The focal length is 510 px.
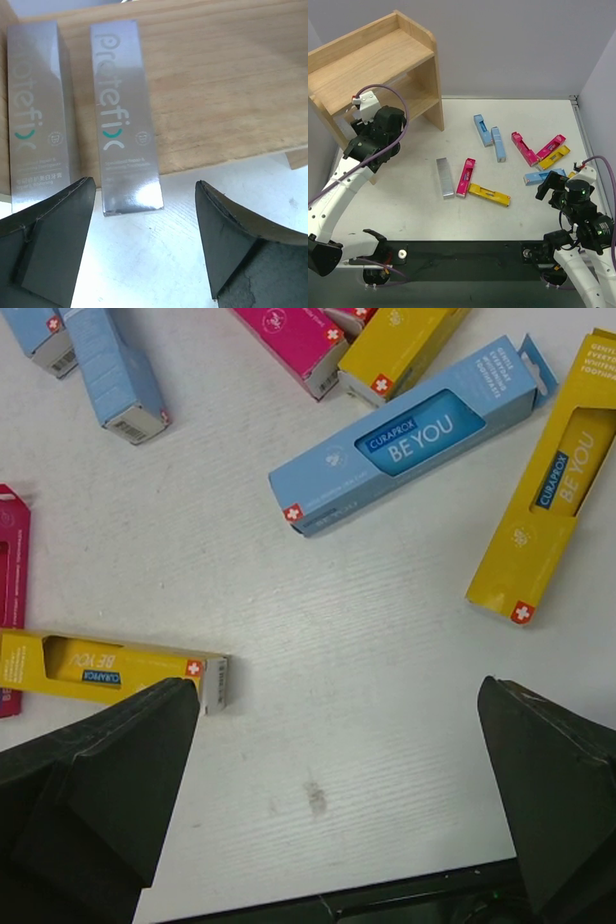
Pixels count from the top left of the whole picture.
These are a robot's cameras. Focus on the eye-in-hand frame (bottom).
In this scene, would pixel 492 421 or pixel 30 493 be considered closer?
pixel 492 421

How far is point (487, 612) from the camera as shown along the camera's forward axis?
0.293 m

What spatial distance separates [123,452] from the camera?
379 mm

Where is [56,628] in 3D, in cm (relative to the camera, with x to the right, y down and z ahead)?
(-18.8, 0.9, 38.6)

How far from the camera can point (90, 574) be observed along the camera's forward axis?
0.380 m

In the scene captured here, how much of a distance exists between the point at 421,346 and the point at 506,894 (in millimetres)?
309

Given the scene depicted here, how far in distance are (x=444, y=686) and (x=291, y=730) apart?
101 mm

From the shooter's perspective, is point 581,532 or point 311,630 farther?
point 311,630

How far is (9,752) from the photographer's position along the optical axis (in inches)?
3.59

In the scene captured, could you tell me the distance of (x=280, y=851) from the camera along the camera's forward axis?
32.1 cm

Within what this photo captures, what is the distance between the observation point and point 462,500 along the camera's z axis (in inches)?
11.88

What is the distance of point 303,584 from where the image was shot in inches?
12.96

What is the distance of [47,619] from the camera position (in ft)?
1.276

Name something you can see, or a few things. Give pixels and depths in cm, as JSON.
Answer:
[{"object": "light blue carton", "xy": [410, 436], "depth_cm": 28.9}]

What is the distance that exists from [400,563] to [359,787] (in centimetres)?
14.0

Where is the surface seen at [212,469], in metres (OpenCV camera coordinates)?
(-0.066, -0.103, 0.356)

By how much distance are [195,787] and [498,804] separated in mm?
194
